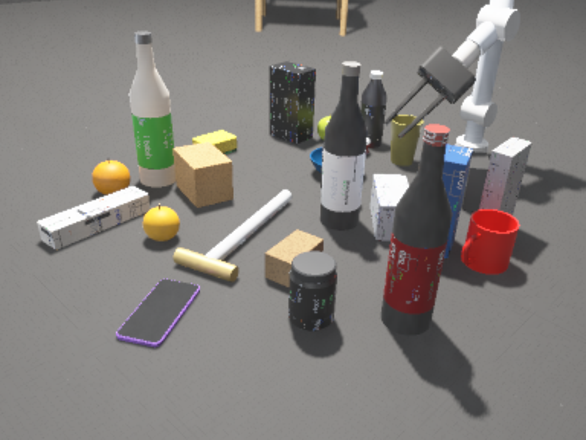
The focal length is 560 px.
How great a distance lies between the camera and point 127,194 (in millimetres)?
1070

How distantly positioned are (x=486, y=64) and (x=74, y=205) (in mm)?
939

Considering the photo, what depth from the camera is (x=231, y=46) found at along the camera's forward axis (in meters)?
2.269

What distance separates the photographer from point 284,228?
1051 millimetres

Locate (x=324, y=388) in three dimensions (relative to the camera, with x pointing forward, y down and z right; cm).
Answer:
(70.8, 21.6, 4.0)

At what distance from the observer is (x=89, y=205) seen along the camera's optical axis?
103.0 centimetres

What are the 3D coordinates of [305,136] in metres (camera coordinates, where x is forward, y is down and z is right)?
(1.426, -0.212, 0.034)

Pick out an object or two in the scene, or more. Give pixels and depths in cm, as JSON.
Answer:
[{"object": "hammer", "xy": [231, 243], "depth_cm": 96.0}, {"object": "jar", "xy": [312, 291], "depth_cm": 76.0}, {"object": "bottle", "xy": [151, 118], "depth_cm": 111.0}, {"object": "box", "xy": [286, 252], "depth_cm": 89.1}]

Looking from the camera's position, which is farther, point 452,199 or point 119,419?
point 452,199

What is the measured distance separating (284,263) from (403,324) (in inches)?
8.18

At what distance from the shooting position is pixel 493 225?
0.973m

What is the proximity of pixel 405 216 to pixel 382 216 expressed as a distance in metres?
0.280

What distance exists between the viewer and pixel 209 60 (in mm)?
2075

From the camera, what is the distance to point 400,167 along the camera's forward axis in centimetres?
130.8

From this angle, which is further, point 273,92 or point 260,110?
point 260,110

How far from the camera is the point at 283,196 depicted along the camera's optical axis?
111.1cm

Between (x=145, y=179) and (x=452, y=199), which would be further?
(x=145, y=179)

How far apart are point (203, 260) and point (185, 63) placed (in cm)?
130.1
